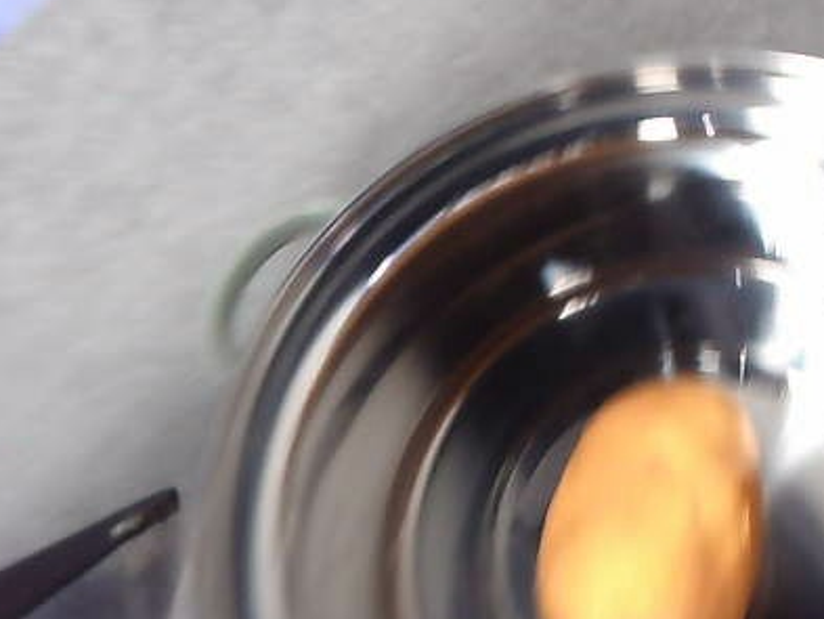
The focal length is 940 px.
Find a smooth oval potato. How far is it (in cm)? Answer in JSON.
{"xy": [651, 548], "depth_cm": 24.8}
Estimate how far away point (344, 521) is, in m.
0.276
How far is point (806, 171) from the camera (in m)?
0.259
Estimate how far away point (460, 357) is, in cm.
30.5
